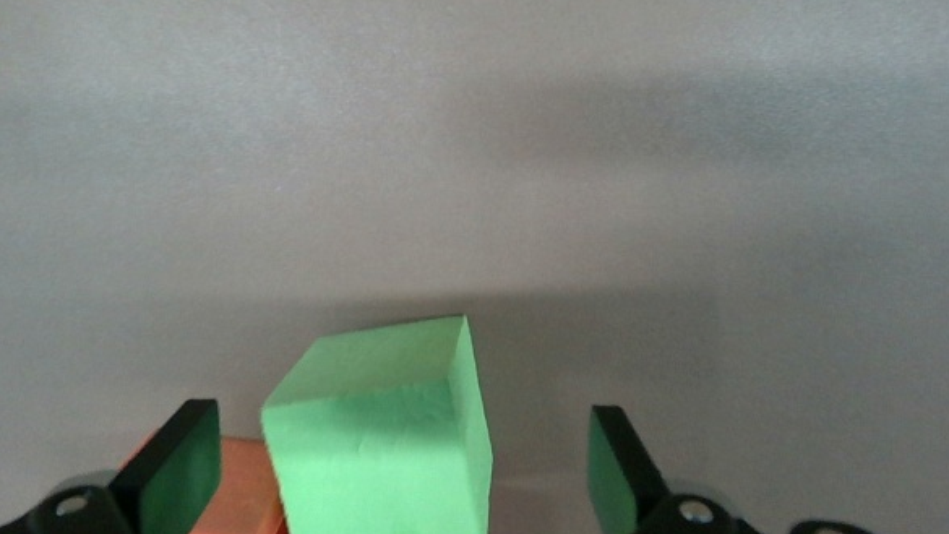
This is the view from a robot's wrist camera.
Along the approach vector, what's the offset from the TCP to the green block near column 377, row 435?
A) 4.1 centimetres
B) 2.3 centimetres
B) 2.3 centimetres
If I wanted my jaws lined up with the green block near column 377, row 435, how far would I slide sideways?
left 1.0 centimetres
